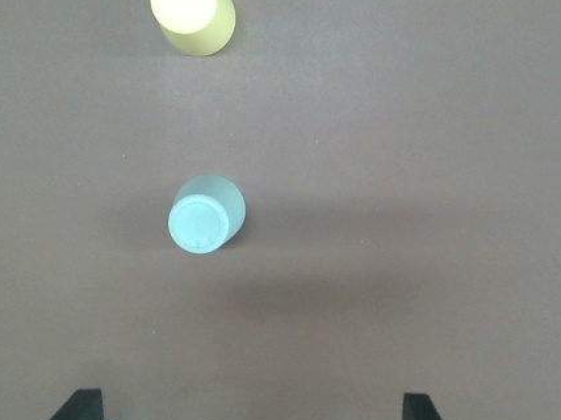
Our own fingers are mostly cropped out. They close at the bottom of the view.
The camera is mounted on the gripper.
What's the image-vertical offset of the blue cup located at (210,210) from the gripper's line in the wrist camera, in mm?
up: 33
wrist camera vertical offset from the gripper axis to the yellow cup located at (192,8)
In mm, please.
up: 208
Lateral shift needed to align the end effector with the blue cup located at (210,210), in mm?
left: 60
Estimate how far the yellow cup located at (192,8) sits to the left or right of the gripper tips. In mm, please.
left: 71
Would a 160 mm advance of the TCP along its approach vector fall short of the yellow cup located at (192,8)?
yes
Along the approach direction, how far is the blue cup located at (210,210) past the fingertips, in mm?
309
